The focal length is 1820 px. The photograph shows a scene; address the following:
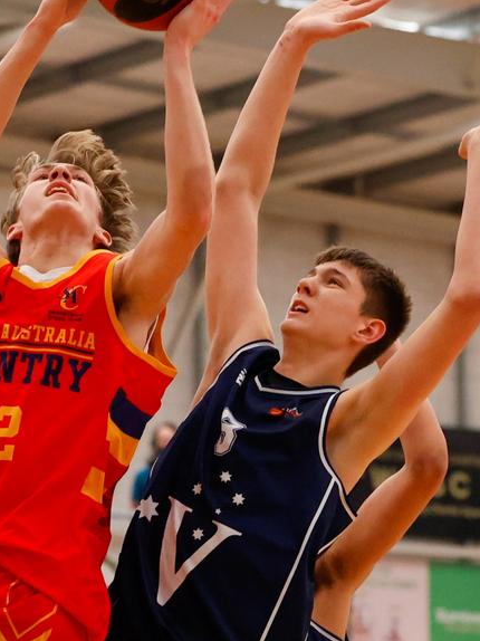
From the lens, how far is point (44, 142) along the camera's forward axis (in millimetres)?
19058

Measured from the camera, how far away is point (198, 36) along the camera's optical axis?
4442 mm

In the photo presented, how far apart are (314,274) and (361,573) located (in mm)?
796

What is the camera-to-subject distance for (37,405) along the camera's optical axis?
402cm

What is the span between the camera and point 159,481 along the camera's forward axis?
4276 millimetres

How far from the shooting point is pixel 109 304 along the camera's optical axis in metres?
4.16

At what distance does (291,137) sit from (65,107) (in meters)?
2.63

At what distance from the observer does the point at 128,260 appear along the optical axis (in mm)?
4217

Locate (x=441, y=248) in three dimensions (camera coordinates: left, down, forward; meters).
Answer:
(-2.39, -0.86, 21.68)

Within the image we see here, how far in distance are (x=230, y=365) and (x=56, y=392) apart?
538mm

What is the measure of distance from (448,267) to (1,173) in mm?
5967

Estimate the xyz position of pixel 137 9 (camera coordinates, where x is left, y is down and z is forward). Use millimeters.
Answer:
(254, -774, 4558)

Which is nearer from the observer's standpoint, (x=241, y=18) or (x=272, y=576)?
(x=272, y=576)

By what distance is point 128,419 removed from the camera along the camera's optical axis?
4.15 meters

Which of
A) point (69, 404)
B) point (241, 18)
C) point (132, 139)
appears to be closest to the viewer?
point (69, 404)

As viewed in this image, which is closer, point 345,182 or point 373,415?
point 373,415

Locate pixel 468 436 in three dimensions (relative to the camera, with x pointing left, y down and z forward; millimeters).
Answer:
(-2687, 1360, 21426)

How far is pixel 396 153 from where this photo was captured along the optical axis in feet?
62.9

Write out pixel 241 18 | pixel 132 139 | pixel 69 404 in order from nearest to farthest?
pixel 69 404 < pixel 241 18 < pixel 132 139

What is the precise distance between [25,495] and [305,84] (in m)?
14.5

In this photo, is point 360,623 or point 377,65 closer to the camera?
point 377,65

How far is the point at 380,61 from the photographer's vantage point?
16.1 metres

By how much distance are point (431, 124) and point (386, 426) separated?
15.1 m
